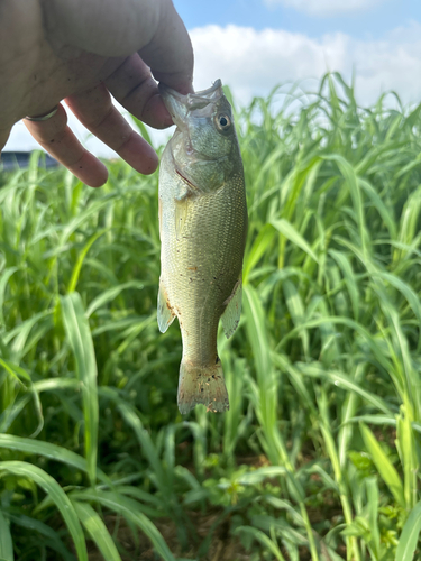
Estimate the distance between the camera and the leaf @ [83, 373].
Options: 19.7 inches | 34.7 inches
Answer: 34.7 inches
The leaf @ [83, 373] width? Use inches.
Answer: 0.8 inches
